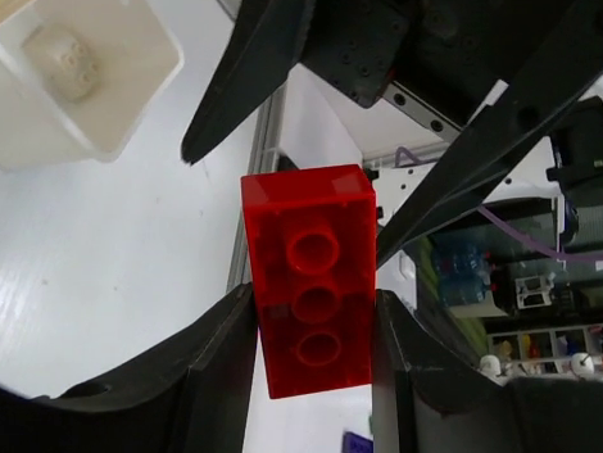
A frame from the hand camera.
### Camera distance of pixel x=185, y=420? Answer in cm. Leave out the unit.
7.9

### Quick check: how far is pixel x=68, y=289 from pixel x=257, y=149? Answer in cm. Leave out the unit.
33.7

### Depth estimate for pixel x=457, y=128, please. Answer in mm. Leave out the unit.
213

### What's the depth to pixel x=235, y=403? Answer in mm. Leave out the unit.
115

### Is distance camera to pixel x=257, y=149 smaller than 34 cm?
No

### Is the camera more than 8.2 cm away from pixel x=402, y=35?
Yes

